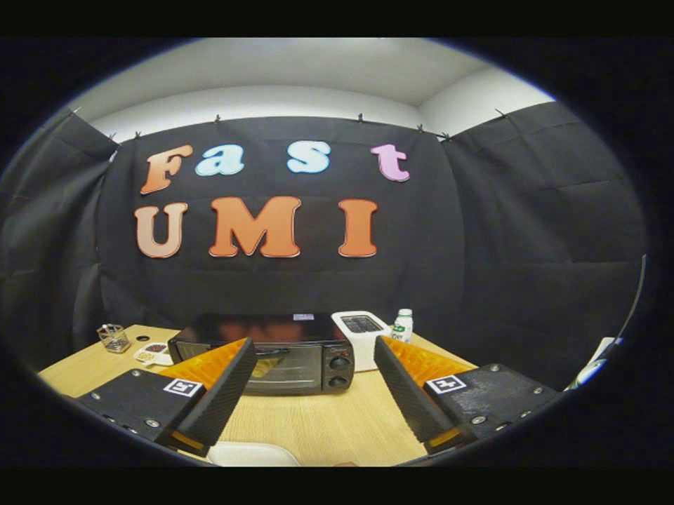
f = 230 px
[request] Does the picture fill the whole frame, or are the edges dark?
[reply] The edges are dark, with the scene showing inside a rounded fisheye view.
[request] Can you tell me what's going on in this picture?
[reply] A two-jawed gripper is held over a wooden table with kitchen appliances and a few small items, in front of black curtains decorated with colourful letters.
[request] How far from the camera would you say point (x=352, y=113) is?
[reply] 1.504 meters.
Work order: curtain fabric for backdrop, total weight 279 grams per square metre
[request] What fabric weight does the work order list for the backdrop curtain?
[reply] The work order lists 279 grams per square metre.
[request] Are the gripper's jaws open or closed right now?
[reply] They are open.
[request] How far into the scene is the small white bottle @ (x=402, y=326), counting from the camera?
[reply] 0.537 meters.
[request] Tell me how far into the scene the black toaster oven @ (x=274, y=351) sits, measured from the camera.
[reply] 0.398 meters.
